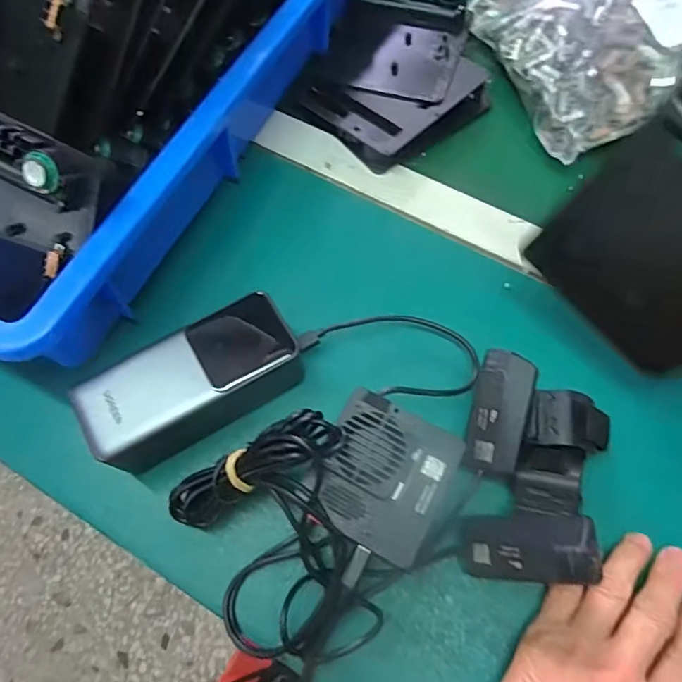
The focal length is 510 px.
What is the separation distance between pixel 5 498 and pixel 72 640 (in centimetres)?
31.9

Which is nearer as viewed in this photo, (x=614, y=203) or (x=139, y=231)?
(x=614, y=203)

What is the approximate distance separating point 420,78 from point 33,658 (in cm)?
115.4

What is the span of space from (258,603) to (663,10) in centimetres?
52.4

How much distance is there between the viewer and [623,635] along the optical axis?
260mm

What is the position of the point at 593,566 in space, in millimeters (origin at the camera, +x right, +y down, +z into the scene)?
(123, 109, 248)

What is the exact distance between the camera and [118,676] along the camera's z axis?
3.045 ft

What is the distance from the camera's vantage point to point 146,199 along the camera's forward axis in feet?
0.980

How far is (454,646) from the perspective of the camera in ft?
0.925

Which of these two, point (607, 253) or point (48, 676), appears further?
point (48, 676)

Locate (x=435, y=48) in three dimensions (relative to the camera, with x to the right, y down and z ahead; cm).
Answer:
(8.2, -25.4, 44.6)

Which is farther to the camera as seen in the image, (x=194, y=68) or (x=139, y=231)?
(x=194, y=68)

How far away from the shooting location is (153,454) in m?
0.316

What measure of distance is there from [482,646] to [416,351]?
17.8 cm

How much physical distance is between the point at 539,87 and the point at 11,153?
0.381 metres

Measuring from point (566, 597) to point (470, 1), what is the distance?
50.2 cm

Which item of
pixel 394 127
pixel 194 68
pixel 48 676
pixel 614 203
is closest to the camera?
pixel 614 203

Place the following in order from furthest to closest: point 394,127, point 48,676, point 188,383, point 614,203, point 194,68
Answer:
1. point 48,676
2. point 394,127
3. point 194,68
4. point 188,383
5. point 614,203

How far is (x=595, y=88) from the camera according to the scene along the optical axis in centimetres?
40.3

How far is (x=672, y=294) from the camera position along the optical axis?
0.265 m

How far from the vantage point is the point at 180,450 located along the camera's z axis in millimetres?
327

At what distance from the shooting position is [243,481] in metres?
0.278

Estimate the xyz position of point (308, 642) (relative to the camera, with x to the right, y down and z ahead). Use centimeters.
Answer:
(-1.7, 15.8, 26.8)
